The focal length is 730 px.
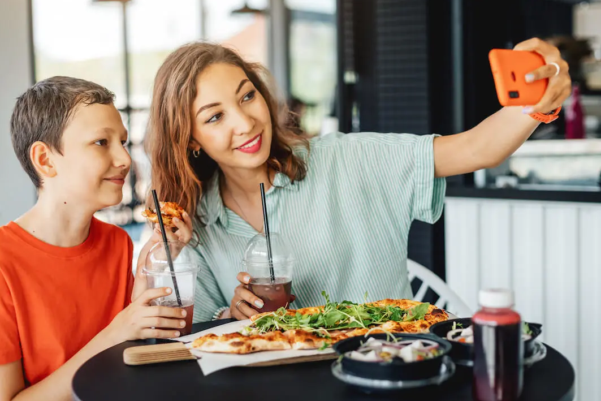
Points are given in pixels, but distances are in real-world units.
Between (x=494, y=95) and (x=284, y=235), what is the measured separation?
170 centimetres

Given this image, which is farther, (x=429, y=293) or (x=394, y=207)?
(x=429, y=293)

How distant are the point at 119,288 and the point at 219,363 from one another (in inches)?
20.2

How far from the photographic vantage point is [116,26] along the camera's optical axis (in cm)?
735

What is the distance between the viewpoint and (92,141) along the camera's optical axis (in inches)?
58.9

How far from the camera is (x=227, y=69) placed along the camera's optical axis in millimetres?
1780

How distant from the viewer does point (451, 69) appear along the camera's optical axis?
3.18 m

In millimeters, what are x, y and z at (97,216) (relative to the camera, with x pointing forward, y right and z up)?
(7320, -2038, -159)

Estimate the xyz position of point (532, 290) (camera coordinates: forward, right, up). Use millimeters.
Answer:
(2827, 895, -346)

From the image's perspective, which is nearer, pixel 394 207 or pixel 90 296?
pixel 90 296

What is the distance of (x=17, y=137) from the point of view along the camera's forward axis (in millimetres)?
1531

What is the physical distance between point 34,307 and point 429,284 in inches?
44.3

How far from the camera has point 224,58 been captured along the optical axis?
1821 millimetres

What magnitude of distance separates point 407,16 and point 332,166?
1.52 m

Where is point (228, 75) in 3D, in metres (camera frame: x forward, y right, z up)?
(1.76, -0.17, 0.30)

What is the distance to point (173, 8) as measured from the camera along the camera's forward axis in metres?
7.89

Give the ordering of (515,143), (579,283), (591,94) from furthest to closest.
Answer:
(591,94) > (579,283) > (515,143)

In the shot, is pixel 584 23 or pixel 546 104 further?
pixel 584 23

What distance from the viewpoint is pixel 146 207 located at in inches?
71.9

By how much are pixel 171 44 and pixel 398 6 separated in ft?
16.9

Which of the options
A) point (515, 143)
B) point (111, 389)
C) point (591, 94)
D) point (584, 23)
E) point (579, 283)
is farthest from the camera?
point (584, 23)

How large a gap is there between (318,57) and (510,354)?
8.92 metres

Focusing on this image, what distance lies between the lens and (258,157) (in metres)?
1.73
